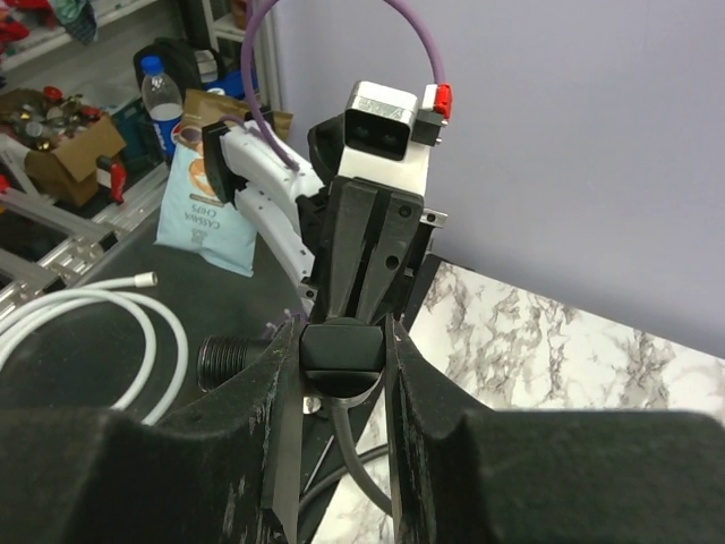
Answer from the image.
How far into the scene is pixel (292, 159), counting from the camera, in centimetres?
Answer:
The z-distance from the camera to pixel (292, 159) is 48.1 cm.
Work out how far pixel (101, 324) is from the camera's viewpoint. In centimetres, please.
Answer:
Pixel (101, 324) is at a depth of 68.1 cm.
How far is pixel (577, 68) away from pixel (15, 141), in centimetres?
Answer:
As the crow flies, pixel (577, 68) to pixel (15, 141) is 205.0 cm.
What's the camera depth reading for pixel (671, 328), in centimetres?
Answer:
From where the picture was taken, pixel (671, 328) is about 73.0 cm away.
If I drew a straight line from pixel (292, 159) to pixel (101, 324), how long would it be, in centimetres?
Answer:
Pixel (101, 324) lies at a distance from pixel (292, 159) of about 43.5 cm.
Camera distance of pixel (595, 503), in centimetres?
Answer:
In camera coordinates, pixel (595, 503) has a depth of 3.0 cm.
